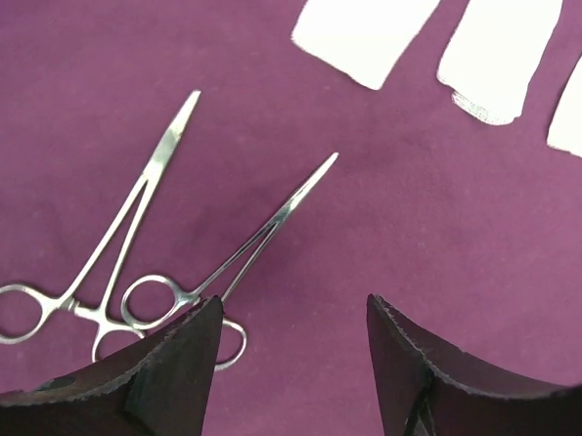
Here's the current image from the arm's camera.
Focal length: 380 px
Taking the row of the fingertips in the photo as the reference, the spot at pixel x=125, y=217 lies above it.
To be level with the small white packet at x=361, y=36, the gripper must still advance 10.5 cm.
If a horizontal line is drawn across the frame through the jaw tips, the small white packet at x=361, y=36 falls above it.
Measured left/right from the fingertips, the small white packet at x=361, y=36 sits 3.0 cm right.
